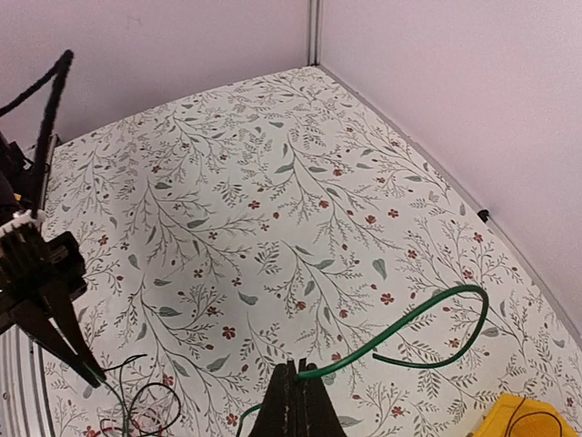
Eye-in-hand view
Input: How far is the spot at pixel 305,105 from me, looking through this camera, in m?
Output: About 0.640 meters
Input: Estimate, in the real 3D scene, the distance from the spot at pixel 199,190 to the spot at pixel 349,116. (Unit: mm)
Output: About 340 millimeters
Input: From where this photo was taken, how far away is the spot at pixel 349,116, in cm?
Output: About 61.4 centimeters
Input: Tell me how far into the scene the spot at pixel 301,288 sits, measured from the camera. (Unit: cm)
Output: About 38.4 centimeters
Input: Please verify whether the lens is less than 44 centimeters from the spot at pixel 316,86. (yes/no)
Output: No
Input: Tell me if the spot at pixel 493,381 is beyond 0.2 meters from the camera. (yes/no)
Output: Yes
